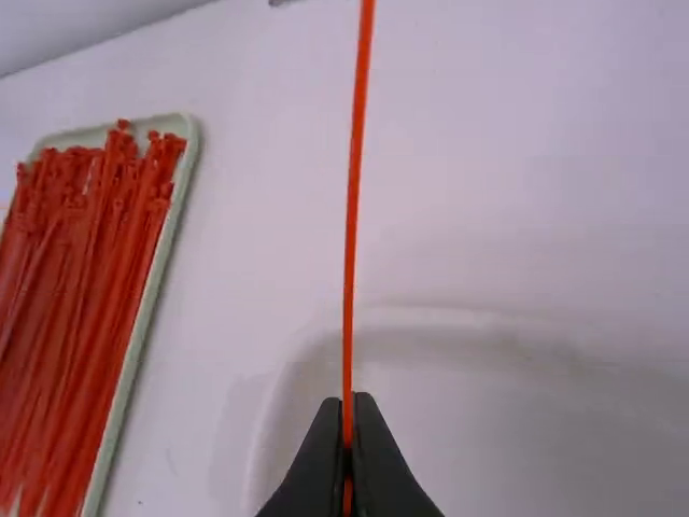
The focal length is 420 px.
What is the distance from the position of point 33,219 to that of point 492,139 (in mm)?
424

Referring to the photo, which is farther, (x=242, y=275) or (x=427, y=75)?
(x=242, y=275)

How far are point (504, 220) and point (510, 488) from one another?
118mm

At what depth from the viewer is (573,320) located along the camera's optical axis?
7.03 inches

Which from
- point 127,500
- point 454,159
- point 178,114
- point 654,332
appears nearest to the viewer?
point 654,332

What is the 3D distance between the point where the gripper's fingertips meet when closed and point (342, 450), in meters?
0.021

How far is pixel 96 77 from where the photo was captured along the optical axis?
0.457 m

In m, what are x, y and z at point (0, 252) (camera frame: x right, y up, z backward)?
(-0.351, 0.011, -0.425)

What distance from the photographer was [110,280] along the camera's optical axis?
0.332 m

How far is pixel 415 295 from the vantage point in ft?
0.707

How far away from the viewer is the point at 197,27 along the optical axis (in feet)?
1.277

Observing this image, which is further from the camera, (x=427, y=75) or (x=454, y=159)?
(x=427, y=75)

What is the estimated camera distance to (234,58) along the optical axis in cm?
34.7

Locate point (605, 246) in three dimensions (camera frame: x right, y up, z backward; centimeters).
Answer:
(11.2, 0.8, -18.0)

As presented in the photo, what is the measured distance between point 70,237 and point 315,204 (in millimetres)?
256

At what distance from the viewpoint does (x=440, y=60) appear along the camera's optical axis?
9.76 inches

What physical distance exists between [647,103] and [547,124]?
0.041m

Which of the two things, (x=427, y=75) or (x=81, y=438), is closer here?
(x=427, y=75)

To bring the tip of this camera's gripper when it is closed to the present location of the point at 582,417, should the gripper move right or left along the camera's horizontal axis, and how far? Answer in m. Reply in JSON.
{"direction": "right", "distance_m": 0.093}

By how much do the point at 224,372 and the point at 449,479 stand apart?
0.146 meters

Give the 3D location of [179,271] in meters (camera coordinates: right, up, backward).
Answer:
(-0.120, -0.006, -0.304)

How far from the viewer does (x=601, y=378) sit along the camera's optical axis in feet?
0.542

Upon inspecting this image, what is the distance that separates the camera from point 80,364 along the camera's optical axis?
1.055 feet

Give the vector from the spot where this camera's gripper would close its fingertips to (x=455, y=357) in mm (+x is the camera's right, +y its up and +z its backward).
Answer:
(49, -8, -98)

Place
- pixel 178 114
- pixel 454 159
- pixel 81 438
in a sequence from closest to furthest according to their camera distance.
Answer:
pixel 454 159, pixel 81 438, pixel 178 114

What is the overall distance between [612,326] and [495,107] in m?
0.124

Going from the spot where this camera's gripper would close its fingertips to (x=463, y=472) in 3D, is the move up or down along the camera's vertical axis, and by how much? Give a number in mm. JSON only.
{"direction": "down", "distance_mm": 55}
